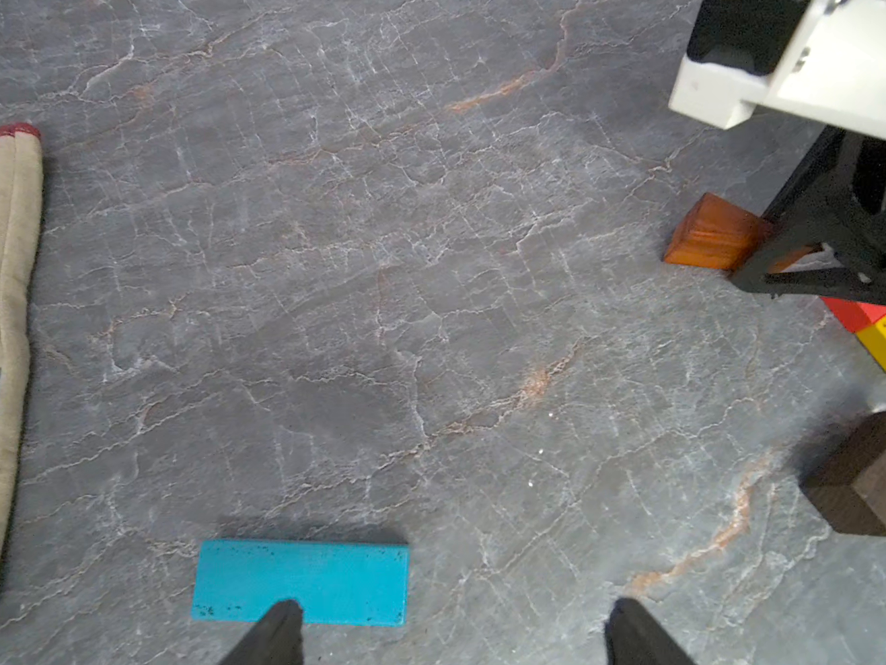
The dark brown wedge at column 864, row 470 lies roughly 212 mm from the fingertips.
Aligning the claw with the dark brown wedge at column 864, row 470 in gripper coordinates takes 184 mm right and 40 mm down.
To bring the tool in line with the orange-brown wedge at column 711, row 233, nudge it right.
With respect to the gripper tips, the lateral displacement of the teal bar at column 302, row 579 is 62 mm left.
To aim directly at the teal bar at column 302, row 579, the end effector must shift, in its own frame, down.
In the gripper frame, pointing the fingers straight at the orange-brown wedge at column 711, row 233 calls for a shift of 135 mm right and 41 mm up.
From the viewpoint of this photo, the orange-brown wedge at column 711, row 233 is 232 mm away.
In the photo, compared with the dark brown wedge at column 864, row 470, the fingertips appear lower.
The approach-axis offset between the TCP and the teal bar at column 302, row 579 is 73 mm.
